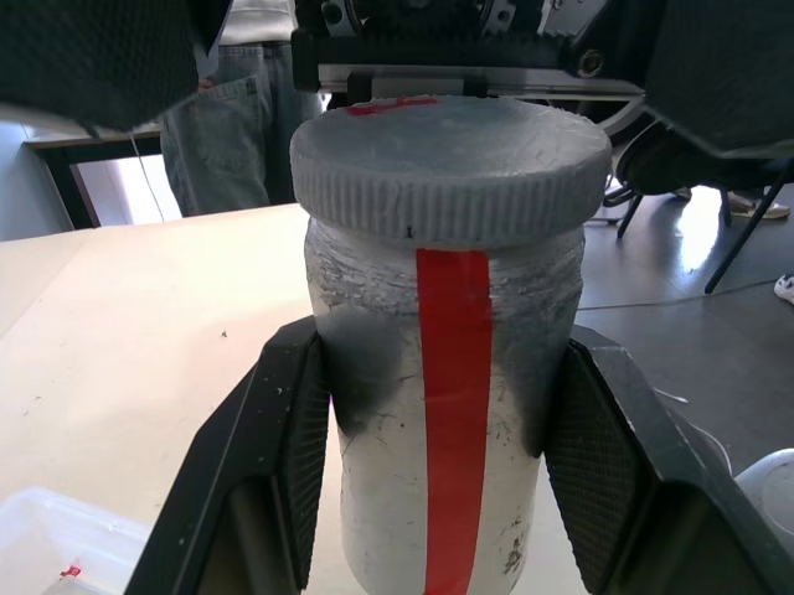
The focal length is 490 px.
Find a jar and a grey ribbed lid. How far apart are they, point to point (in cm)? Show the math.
Jar: at (453, 408), depth ≈ 7.2 cm
Grey ribbed lid: at (450, 167), depth ≈ 6.0 cm
Difference in the image plane ≈ 3.2 cm
Depth difference = 7.2 − 6.0 = 1.2 cm
Straight-line distance = √(difference in the image plane² + depth difference²) = √(3.2² + 1.2²) = 3.4 cm
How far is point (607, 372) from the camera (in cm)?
7.1
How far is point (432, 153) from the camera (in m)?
0.063
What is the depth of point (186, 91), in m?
0.064
